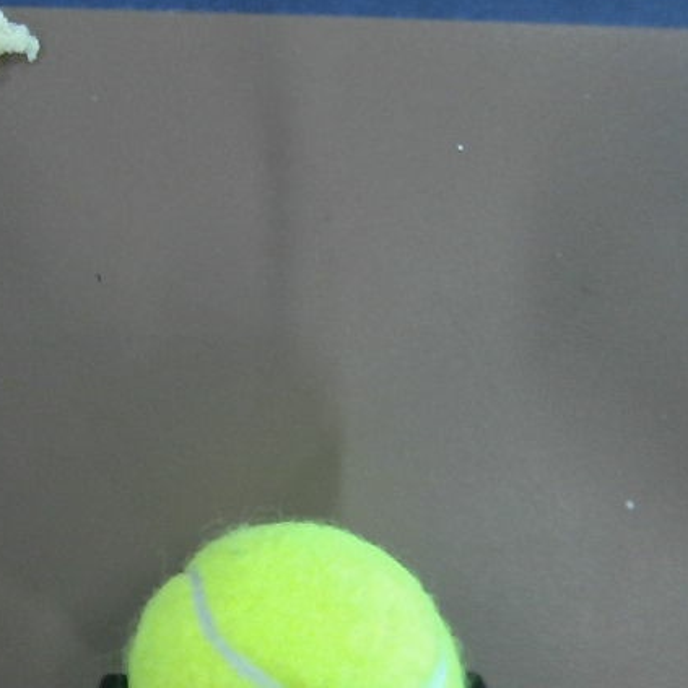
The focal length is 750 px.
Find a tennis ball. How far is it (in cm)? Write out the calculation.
Position in the image: (278, 605)
Opposite edges: (147, 605), (433, 605)
Size in the image = 433 - 147 = 286 px
Real size: about 5.9 cm
Depth = focal length * real size / size in the image = 750 * 5.9 / 286 = 15.5 cm
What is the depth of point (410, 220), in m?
0.179
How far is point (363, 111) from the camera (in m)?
0.177
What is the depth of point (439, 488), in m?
0.183
